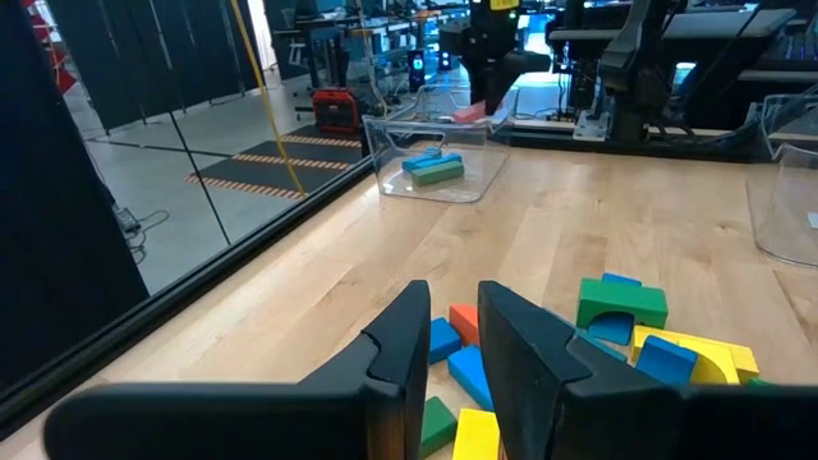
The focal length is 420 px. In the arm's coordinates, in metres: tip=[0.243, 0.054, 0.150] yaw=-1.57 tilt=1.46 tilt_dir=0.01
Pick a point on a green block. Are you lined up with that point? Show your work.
Green block: pixel (606, 298)
Spot straight below the gripper: below the picture
Offset right in the picture ≈ 0.128 m
Offset up in the picture ≈ 0.168 m
Picture right, in the arm's axes = (cos(yaw), sin(yaw)) = (cos(-1.57), sin(-1.57)) = (0.001, -1.000)
Picture up, in the arm's axes = (-sin(yaw), cos(yaw)) = (1.000, 0.001)
Move = offset right × picture right + offset up × picture up = 0.128 × (0.001, -1.000) + 0.168 × (1.000, 0.001) = (0.168, -0.128) m
New position = tip + move = (0.243, 0.054) + (0.168, -0.128) = (0.411, -0.074) m
Distance to move = √(0.168² + (-0.128)²) = 0.211 m
Lined up (within 0.02 m)? 0.211 ≥ 0.02, so no
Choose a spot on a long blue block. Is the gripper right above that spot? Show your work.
Long blue block: pixel (444, 339)
Spot straight below the gripper: below the picture
Offset right in the picture ≈ 0.004 m
Offset up in the picture ≈ 0.149 m
Picture right, in the arm's axes = (cos(yaw), sin(yaw)) = (cos(-1.57), sin(-1.57)) = (0.001, -1.000)
Picture up, in the arm's axes = (-sin(yaw), cos(yaw)) = (1.000, 0.001)
Move = offset right × picture right + offset up × picture up = 0.004 × (0.001, -1.000) + 0.149 × (1.000, 0.001) = (0.149, -0.004) m
New position = tip + move = (0.243, 0.054) + (0.149, -0.004) = (0.392, 0.050) m
Distance to move = √(0.149² + (-0.004)²) = 0.149 m
Lined up (within 0.02 m)? 0.149 ≥ 0.02, so no
